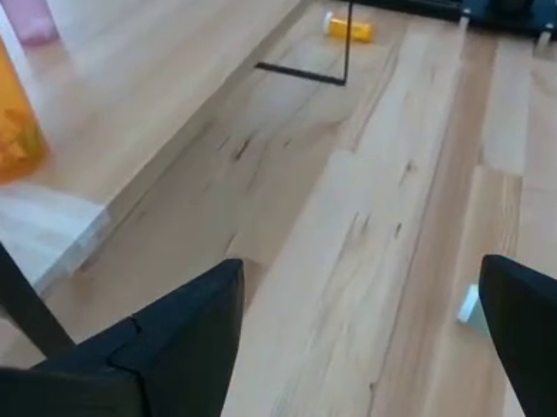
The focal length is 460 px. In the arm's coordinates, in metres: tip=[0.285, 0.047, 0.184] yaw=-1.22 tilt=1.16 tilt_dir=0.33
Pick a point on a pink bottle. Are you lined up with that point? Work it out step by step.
Pink bottle: at (22, 3)
Spot straight below the gripper: below the picture
Offset right in the picture ≈ -0.178 m
Offset up in the picture ≈ 0.195 m
Picture right, in the arm's axes = (cos(yaw), sin(yaw)) = (cos(-1.22), sin(-1.22)) = (0.344, -0.939)
Picture up, in the arm's axes = (-sin(yaw), cos(yaw)) = (0.939, 0.344)
Move = offset right × picture right + offset up × picture up = -0.178 × (0.344, -0.939) + 0.195 × (0.939, 0.344) = (0.122, 0.234) m
New position = tip + move = (0.285, 0.047) + (0.122, 0.234) = (0.407, 0.281) m
Length of the move = √(0.122² + 0.234²) = 0.264 m
Lined up (within 0.02 m)? 0.264 ≥ 0.02, so no
